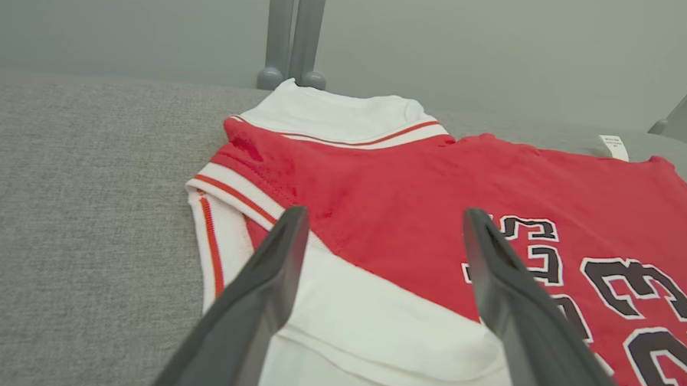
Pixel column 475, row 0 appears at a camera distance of 58.7 cm.
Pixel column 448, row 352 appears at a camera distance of 14.3 cm.
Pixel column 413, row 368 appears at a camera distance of 13.7 cm.
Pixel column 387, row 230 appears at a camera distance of 19.8 cm.
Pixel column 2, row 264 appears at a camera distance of 15.2 cm.
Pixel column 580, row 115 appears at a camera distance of 82.5 cm.
